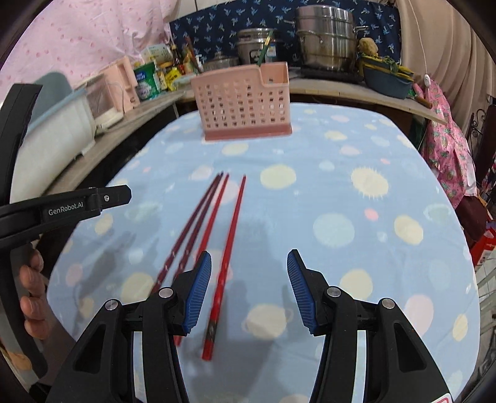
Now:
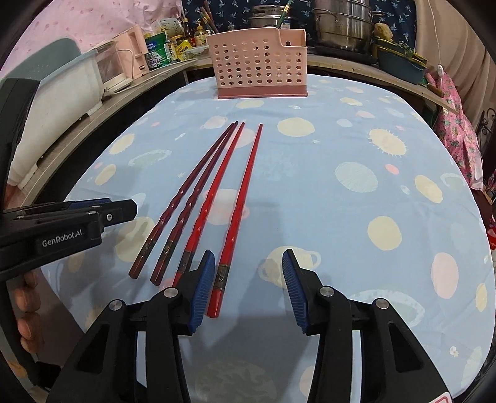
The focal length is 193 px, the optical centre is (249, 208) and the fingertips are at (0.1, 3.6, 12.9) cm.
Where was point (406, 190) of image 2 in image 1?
[383, 236]
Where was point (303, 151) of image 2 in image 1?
[284, 205]
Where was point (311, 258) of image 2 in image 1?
[285, 313]
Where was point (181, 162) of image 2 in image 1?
[172, 219]
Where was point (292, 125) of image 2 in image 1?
[275, 175]
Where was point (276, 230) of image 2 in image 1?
[256, 290]
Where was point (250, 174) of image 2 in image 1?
[234, 234]
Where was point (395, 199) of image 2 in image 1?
[370, 248]
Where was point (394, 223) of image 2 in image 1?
[367, 274]
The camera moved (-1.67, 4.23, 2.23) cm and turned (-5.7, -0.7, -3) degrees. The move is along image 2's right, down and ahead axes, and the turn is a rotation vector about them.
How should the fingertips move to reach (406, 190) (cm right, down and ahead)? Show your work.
Match in image 1: (383, 236)
Lens distortion: too large to triangulate
Depth ~ 15.7 cm
Right of the camera ~ 17.1 cm
Down from the camera ~ -2.0 cm
From the fingertips = (right, down, depth) - fingertips = (17.1, -2.0, 15.7) - (0.1, 3.6, 12.9) = (17.0, -5.6, 2.8) cm
Would closing now pinch that exact spot? no
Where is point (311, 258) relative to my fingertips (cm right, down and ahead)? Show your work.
Match in image 1: (285, 313)
Lens distortion: too large to triangulate
Depth ~ 13.5 cm
Right of the camera ~ 4.6 cm
Down from the camera ~ 3.7 cm
From the fingertips = (right, down, depth) - fingertips = (4.6, 3.7, 13.5) - (0.1, 3.6, 12.9) = (4.5, 0.1, 0.6) cm
Would closing now pinch that exact spot? maybe
